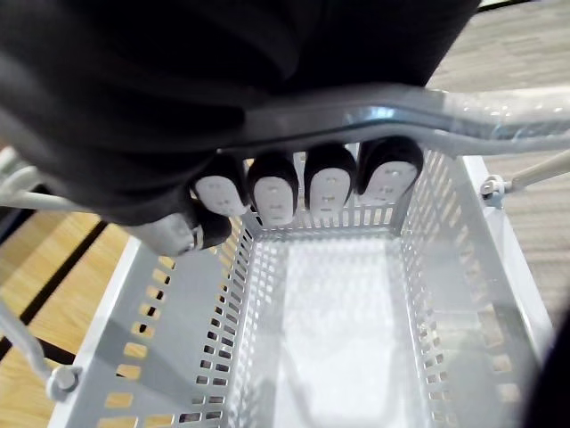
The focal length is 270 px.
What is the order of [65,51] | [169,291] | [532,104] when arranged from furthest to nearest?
[169,291] > [532,104] > [65,51]

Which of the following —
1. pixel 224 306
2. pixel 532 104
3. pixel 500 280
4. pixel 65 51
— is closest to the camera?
pixel 65 51

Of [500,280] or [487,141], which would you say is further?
[500,280]

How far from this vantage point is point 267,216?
9.8 centimetres

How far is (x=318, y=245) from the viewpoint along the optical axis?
406 mm

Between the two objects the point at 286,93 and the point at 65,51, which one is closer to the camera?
the point at 65,51

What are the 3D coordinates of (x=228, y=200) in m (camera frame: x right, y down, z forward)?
(-0.017, -0.008, 0.091)

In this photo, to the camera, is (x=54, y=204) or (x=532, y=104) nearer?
(x=532, y=104)

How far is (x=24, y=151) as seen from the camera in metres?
0.06

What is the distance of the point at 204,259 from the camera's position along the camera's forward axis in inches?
11.50

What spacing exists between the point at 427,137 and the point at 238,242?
0.33 m

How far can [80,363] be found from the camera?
15.8cm

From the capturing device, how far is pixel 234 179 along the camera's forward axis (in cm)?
8.4

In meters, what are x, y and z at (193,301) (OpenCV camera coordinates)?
(-0.084, 0.077, 0.268)

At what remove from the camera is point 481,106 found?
64 mm

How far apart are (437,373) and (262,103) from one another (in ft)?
0.97

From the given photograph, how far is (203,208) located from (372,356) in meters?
0.31

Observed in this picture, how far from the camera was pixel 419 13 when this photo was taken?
5.0cm

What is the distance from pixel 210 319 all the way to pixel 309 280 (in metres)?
0.15

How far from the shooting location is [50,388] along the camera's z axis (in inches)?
5.78

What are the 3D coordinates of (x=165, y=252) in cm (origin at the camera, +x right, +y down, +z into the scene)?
(-4.1, 1.0, 9.9)

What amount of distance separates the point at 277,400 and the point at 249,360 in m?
0.06

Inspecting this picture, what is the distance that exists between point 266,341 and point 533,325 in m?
0.29
